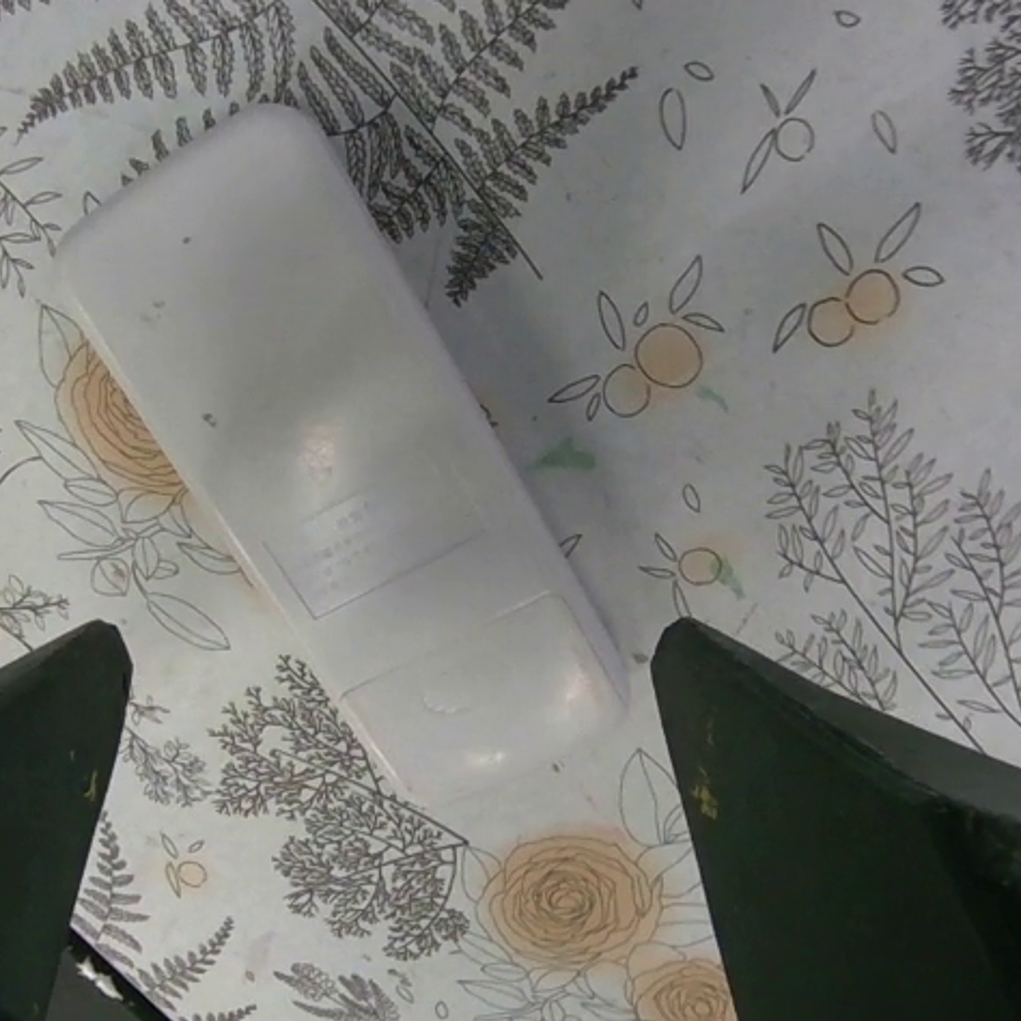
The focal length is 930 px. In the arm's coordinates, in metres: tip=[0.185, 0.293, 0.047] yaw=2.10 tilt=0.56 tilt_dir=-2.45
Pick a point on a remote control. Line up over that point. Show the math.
Remote control: pixel (334, 507)
Going straight down, the gripper lands at: (405, 579)
Gap right in the image: about -0.013 m
Gap up in the image: about 0.014 m
Image right, in the arm's axes = (cos(yaw), sin(yaw)) = (cos(2.10), sin(2.10)) = (-0.505, 0.863)
Image up, in the arm's axes = (-sin(yaw), cos(yaw)) = (-0.863, -0.505)
Move = gap right * image right + gap up * image up = -0.013 * (-0.505, 0.863) + 0.014 * (-0.863, -0.505) = (-0.006, -0.018) m
Goal = tip + move = (0.185, 0.293) + (-0.006, -0.018) = (0.179, 0.275) m
Distance to move = sqrt((-0.006)^2 + (-0.018)^2) = 0.019 m
Already lined up (within 0.02 m)? 0.019 < 0.02, so yes
